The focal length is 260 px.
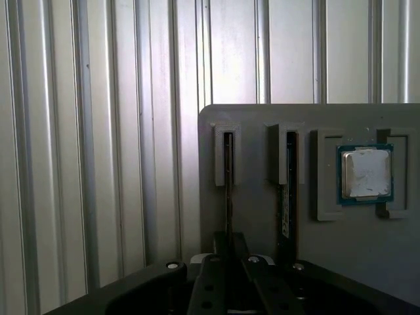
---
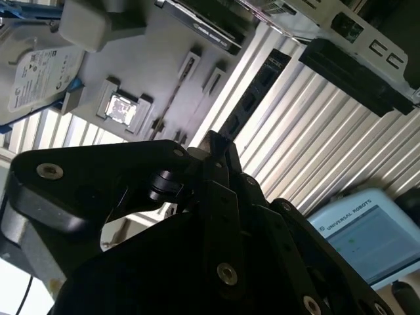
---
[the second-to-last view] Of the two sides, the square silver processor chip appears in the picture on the right.
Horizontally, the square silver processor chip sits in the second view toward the left.
